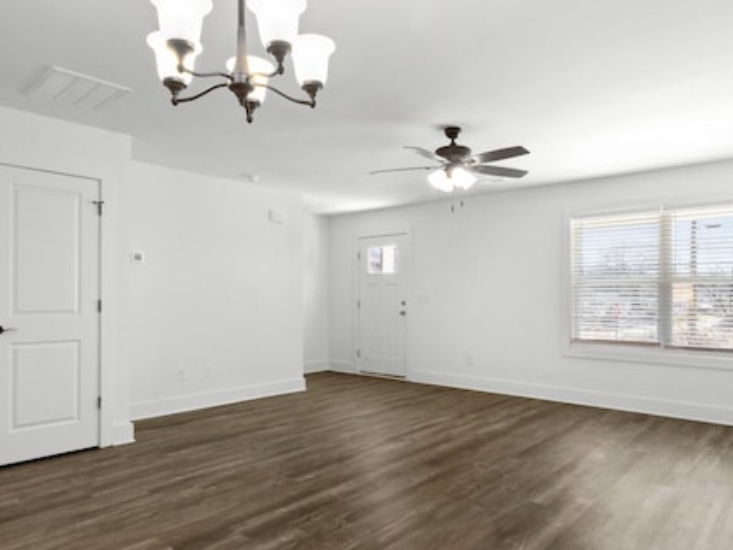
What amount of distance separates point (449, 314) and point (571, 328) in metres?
1.69

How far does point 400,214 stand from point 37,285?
4969mm

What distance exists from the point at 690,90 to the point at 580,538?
2849mm

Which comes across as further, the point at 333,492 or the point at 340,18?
the point at 333,492

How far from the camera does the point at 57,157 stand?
4.06 meters

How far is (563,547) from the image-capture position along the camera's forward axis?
2543mm

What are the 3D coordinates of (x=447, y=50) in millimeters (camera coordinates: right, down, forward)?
(445, -1224, 2875)

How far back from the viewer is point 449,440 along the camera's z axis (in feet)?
14.6

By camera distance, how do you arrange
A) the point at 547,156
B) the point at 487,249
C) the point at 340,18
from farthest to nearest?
1. the point at 487,249
2. the point at 547,156
3. the point at 340,18

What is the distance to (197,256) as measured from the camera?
5.80 metres

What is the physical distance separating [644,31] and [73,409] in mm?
4599

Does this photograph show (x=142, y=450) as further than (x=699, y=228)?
No

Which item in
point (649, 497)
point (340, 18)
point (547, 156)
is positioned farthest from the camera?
point (547, 156)

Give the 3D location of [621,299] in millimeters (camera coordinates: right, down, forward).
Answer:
(2830, 271, 5752)

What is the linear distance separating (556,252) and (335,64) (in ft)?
13.4

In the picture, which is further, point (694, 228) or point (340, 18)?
point (694, 228)

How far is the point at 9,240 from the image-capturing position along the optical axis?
383cm

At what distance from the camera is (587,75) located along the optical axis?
3189 millimetres

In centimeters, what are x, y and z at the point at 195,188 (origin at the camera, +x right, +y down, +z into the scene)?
(-188, -95, 580)

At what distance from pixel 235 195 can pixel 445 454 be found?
3830mm

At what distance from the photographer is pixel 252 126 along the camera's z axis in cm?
422

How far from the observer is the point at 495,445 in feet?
14.0

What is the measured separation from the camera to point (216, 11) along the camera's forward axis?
2.46 metres
